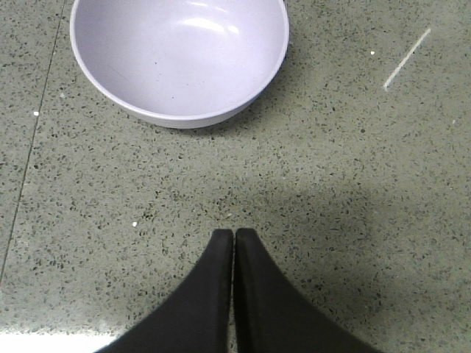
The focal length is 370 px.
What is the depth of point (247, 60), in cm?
26.4
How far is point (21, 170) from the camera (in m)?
0.249
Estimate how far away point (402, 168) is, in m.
0.270
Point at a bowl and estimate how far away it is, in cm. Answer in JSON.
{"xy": [184, 64], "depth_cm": 27.3}
